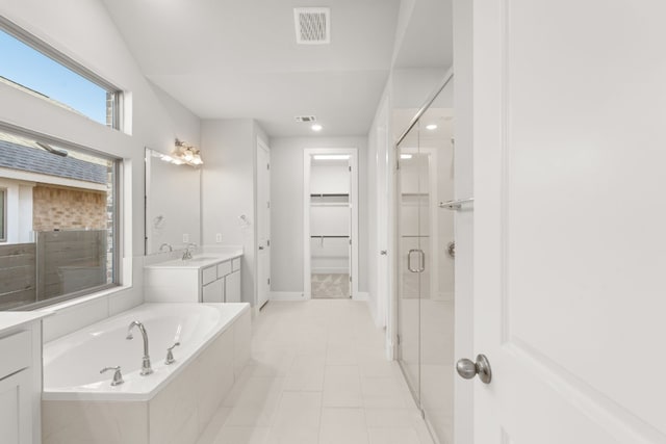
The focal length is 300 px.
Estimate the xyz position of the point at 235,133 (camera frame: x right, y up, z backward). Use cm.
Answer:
(-128, 116, -400)

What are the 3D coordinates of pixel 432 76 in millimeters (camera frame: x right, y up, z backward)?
(827, 1213, -2527)

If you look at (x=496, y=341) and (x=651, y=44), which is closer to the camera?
(x=651, y=44)

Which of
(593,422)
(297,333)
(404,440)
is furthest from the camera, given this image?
(297,333)

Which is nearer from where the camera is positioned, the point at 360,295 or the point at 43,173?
the point at 43,173

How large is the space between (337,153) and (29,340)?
4.05 meters

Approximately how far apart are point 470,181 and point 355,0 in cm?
195

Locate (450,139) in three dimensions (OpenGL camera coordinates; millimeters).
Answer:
(547, 384, -1418)

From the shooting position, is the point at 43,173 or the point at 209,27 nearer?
the point at 43,173

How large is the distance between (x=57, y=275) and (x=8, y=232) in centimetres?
48

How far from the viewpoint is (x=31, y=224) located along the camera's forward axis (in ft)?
6.15

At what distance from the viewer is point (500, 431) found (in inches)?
25.2

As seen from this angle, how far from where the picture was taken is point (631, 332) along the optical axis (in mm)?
368

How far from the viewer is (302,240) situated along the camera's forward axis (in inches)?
187

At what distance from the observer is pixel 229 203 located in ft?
13.1

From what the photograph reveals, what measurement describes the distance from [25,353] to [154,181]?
2118mm

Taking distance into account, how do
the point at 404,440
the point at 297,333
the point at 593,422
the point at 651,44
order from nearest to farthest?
1. the point at 651,44
2. the point at 593,422
3. the point at 404,440
4. the point at 297,333

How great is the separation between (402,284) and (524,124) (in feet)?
6.63

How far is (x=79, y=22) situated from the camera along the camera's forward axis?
2125 millimetres

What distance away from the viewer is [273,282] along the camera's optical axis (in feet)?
15.6

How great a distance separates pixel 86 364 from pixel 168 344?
544mm

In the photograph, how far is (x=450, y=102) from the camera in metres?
1.41

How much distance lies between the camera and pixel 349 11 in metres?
2.38
